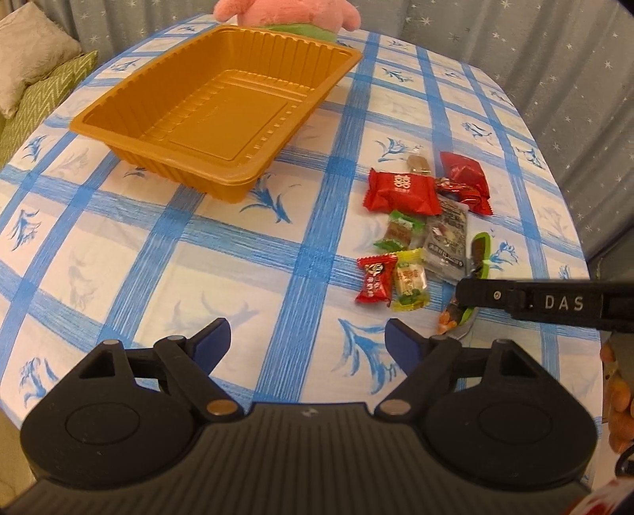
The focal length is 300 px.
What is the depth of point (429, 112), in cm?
36.2
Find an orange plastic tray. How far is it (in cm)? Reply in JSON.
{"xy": [205, 117], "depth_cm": 29.9}
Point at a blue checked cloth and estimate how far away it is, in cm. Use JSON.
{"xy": [109, 249], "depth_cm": 20.3}
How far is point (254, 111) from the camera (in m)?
0.312
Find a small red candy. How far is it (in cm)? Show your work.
Position in the image: (377, 267)
Edge pixels: (372, 302), (377, 255)
Apparent size = sqrt((377 - 372)**2 + (302 - 255)**2) = 47 px
Real size ~ 3.4 cm
Depth = focal length * real size / apparent size = 300 * 3.4 / 47 = 21.7 cm
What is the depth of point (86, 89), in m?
0.332
